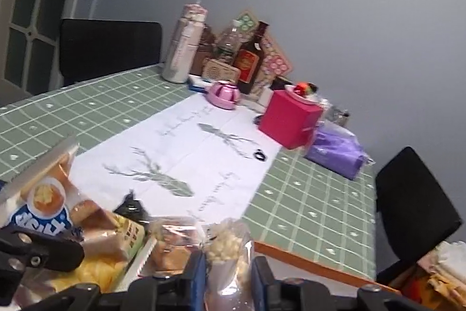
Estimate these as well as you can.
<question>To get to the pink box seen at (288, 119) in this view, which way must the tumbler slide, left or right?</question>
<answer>right</answer>
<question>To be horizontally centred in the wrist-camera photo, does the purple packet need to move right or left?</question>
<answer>left</answer>
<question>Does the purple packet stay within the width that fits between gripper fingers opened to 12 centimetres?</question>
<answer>no</answer>
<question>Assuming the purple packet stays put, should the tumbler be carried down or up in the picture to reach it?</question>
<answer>down</answer>
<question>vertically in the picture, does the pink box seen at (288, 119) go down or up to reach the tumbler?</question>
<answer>up</answer>
